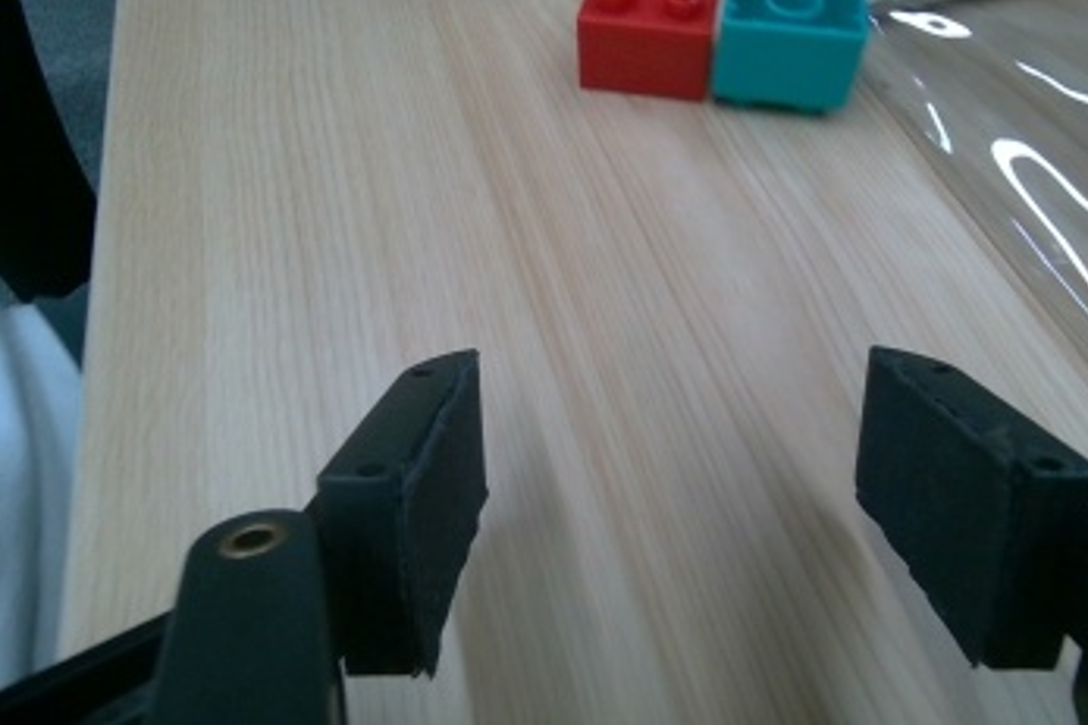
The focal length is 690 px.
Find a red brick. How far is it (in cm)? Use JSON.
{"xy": [650, 29], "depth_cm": 15.4}
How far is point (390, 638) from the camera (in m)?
0.065
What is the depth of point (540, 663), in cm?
10.0
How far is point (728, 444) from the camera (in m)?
0.119
